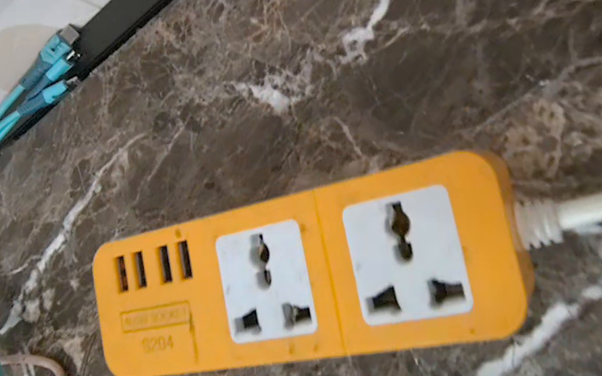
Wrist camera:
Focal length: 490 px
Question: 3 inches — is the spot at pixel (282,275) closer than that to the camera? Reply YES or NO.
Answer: NO

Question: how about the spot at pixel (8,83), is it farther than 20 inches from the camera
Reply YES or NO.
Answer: NO

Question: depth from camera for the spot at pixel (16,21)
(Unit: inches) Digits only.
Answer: 10.3

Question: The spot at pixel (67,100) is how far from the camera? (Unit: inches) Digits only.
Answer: 10.0

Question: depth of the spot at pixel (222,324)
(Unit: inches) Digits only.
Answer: 7.1

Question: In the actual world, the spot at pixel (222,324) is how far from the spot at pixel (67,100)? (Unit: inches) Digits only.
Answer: 5.7

